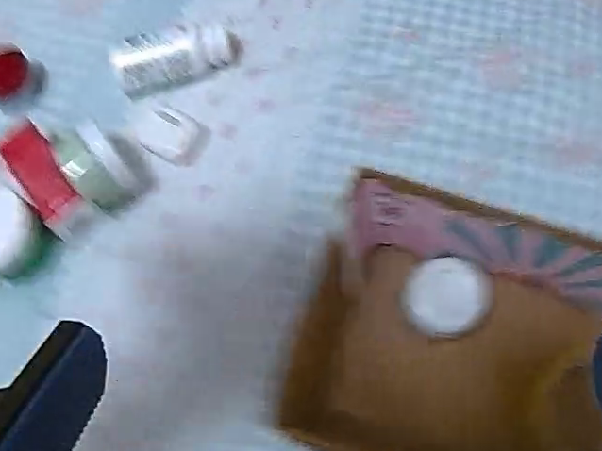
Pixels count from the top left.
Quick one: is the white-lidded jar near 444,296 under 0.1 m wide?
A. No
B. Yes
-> B.
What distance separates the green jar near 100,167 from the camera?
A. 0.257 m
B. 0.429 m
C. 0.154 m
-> B.
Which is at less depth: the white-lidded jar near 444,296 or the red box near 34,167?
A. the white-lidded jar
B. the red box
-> A.
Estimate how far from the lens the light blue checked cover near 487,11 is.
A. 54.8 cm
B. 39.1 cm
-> A.
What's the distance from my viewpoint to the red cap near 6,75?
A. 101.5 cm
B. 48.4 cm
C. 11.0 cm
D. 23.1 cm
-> B.
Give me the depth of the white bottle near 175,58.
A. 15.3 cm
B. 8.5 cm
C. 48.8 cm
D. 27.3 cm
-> C.
